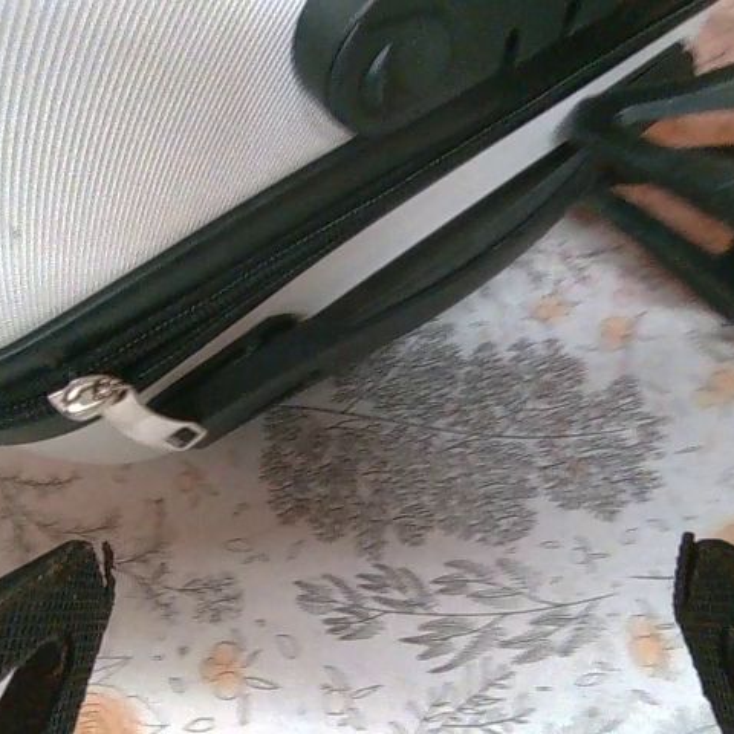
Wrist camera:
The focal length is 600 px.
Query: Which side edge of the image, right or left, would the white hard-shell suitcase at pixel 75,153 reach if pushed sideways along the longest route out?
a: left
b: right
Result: b: right
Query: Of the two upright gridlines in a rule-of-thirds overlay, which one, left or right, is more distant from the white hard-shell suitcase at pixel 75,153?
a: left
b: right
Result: b: right
